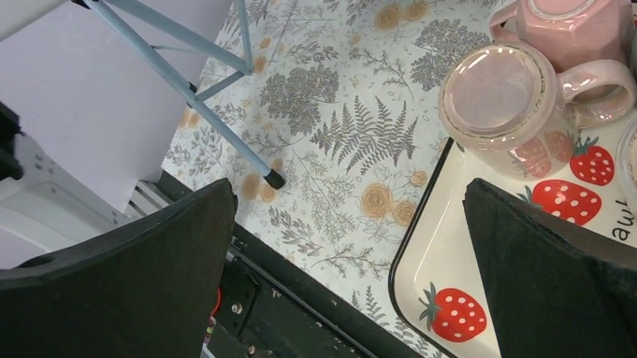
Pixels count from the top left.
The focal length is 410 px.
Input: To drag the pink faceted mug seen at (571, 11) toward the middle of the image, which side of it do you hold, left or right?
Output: left
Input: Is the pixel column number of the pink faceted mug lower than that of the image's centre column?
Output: no
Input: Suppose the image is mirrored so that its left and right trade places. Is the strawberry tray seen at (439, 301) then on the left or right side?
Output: left
